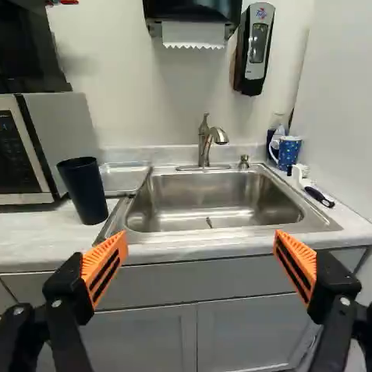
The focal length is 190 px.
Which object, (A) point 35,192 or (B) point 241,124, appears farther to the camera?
(B) point 241,124

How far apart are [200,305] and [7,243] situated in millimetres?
518

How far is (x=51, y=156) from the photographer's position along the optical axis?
0.568 meters

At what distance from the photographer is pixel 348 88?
538 mm

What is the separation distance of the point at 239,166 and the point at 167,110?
0.425m

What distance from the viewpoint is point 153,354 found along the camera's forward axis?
594 millimetres

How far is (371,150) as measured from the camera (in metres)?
0.470

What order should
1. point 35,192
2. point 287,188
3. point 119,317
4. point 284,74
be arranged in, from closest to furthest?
1. point 119,317
2. point 35,192
3. point 287,188
4. point 284,74

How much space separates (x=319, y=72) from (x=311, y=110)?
0.423 feet

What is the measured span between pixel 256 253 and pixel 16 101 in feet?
2.234

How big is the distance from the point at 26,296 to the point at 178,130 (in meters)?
0.793

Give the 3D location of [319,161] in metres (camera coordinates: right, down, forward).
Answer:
(0.510, -0.092, 0.682)

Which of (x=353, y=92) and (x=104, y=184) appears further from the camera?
(x=104, y=184)

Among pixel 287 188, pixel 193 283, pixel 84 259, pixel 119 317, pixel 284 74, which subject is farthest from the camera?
pixel 284 74

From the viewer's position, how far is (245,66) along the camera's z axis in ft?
2.417

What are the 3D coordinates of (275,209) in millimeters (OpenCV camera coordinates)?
(352, 94, 713)

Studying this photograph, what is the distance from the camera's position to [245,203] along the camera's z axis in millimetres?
888

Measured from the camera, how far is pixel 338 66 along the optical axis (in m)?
0.576

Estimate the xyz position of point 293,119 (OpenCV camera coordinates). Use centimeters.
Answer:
(50.1, -31.2, 84.6)

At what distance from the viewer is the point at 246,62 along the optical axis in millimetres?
730

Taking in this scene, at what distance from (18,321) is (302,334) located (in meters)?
0.890

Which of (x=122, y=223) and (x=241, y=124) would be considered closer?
(x=122, y=223)

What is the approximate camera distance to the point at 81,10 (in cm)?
72.8
